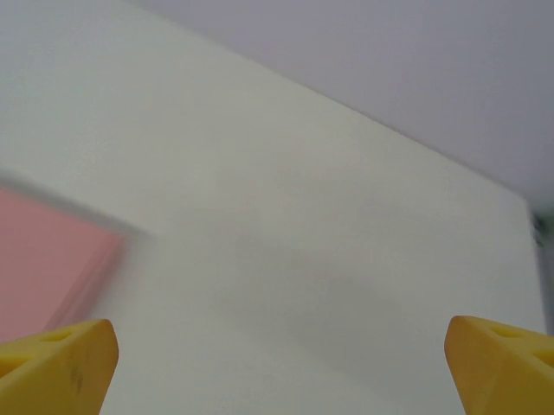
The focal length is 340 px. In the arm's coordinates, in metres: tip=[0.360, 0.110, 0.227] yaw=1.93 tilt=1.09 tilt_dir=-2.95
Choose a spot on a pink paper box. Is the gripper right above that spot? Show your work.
Pink paper box: at (43, 269)
Going straight down, the gripper lands at: (201, 400)
Error right in the image: about -0.137 m
Error up in the image: about 0.089 m
Image right, in the arm's axes = (cos(yaw), sin(yaw)) = (cos(1.93), sin(1.93)) = (-0.352, 0.936)
Image up, in the arm's axes = (-sin(yaw), cos(yaw)) = (-0.936, -0.352)
Move = error right * image right + error up * image up = -0.137 * (-0.352, 0.936) + 0.089 * (-0.936, -0.352) = (-0.035, -0.160) m
Goal = tip + move = (0.360, 0.110) + (-0.035, -0.160) = (0.325, -0.050) m
Distance to move = sqrt((-0.035)^2 + (-0.160)^2) = 0.164 m
Lined up (within 0.02 m)? 0.164 >= 0.02, so no
